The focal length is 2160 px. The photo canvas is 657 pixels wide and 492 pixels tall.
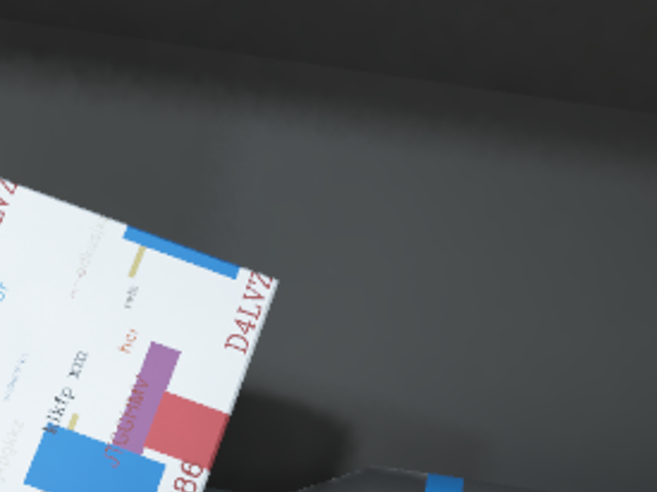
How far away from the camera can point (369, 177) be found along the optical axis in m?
0.548

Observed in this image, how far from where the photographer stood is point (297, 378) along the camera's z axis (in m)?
0.530

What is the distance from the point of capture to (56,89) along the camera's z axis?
557 mm

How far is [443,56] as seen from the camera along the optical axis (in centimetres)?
54.1

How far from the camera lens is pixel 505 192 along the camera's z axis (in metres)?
0.546

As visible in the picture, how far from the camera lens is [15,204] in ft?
1.550

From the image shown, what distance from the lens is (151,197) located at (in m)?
0.547

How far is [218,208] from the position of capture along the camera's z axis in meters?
0.546

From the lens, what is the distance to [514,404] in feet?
1.729

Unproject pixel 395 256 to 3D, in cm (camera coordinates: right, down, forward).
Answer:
(1.7, 0.3, 54.0)
